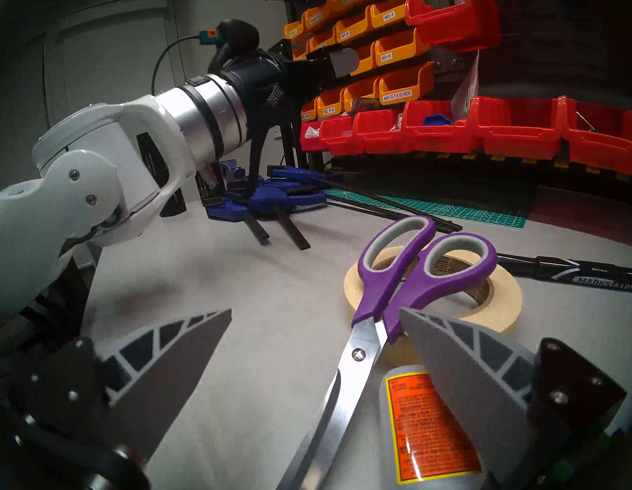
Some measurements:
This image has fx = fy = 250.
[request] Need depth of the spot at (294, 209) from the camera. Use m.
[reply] 0.464 m
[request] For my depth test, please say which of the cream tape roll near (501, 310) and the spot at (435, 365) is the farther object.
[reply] the cream tape roll near (501, 310)
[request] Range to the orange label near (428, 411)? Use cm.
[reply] 8.7 cm
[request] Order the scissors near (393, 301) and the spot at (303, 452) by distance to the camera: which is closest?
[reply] the spot at (303, 452)
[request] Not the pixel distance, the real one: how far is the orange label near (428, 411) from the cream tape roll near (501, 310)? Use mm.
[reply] 77 mm
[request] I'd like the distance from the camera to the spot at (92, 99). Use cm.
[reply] 139.3 cm
